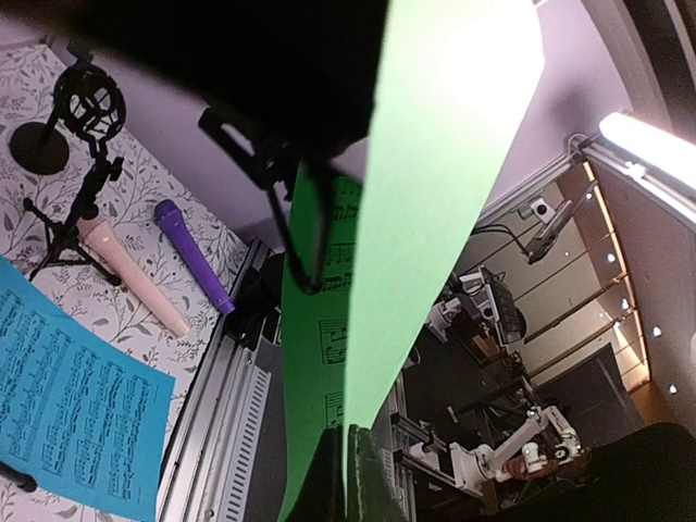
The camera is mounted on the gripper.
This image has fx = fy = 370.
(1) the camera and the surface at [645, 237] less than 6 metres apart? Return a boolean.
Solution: true
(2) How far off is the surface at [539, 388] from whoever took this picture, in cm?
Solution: 321.5 centimetres
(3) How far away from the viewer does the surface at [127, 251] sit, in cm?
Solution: 48.0 centimetres
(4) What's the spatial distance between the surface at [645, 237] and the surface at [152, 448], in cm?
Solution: 477.6 centimetres
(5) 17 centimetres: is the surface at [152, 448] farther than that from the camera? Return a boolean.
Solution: true
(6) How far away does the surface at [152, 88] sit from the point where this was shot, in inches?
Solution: 26.3 inches
